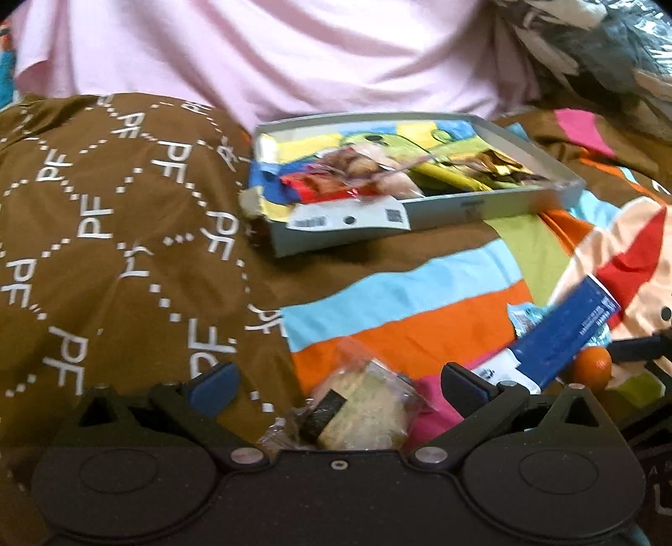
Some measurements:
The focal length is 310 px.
3D dist the bedspread at column 403, row 303 to the point at column 138, row 87 = 43.7 centimeters.
3D dist the point at column 166, row 185 to the point at column 236, row 382 = 14.6 centimeters.
3D dist the point at column 414, row 490 to the point at column 604, row 368 = 18.9 centimeters.
